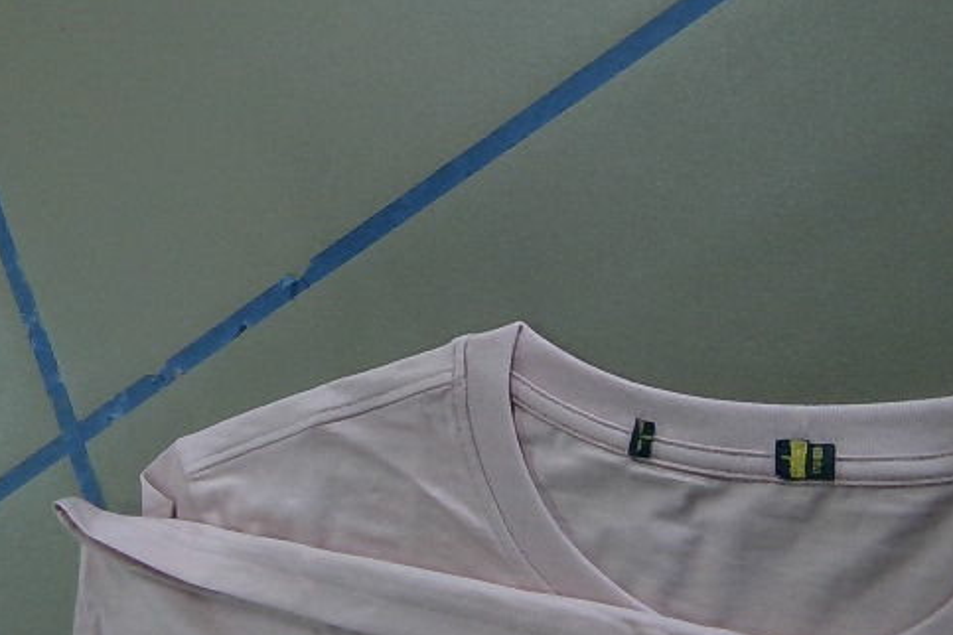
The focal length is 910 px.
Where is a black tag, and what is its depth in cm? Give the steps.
Position in the image: (798, 458)
Endpoints: (776, 460), (835, 460)
Apparent span = 835 - 776 = 59 px
Real span: about 1.7 cm
Distance = focal length * real span / apparent span = 910 * 1.7 / 59 = 26.2 cm
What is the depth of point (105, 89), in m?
0.425
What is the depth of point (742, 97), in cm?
31.0
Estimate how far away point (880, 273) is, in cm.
28.5
